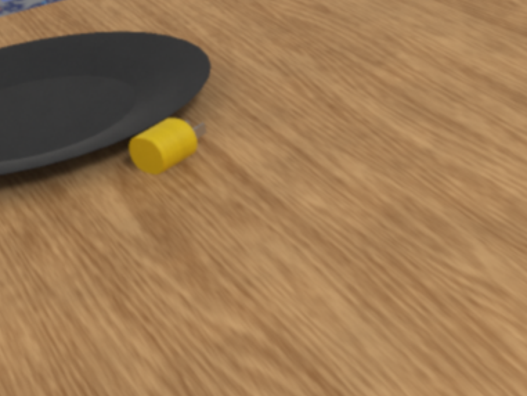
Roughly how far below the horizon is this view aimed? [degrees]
About 25 deg.
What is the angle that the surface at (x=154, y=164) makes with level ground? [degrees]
About 90 deg.
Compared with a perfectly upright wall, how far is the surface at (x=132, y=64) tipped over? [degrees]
About 73 deg.
